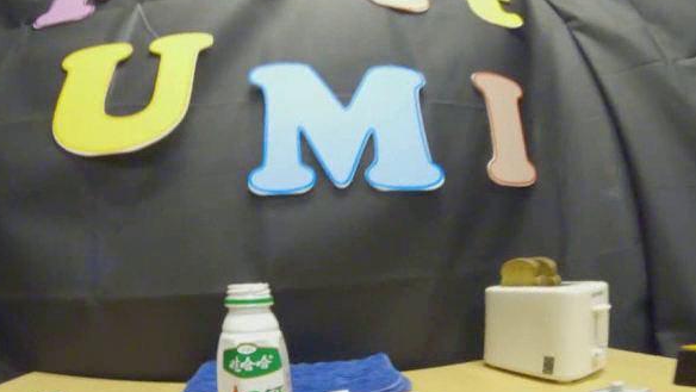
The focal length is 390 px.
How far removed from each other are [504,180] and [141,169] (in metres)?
0.737

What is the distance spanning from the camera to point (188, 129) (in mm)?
668

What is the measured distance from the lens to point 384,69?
2.600 ft

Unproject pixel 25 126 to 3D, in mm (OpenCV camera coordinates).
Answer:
(-674, -208, 590)

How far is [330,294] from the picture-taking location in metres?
0.646

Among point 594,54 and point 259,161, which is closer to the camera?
point 259,161

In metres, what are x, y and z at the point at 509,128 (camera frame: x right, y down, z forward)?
(0.380, -0.193, 0.835)

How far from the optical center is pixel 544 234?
78.0 centimetres

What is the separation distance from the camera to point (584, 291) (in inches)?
18.75

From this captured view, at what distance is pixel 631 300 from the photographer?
0.761m

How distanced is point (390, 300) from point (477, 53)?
72.2 centimetres

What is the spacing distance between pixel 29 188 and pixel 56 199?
81mm

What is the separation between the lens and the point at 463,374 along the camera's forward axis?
0.592m

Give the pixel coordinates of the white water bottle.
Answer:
(258, 378)

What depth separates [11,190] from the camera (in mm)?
550

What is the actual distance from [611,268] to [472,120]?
1.802 feet

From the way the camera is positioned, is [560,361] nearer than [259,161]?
Yes

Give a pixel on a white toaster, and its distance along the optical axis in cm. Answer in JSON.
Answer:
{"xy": [546, 328], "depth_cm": 50.0}

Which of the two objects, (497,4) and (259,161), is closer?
(259,161)
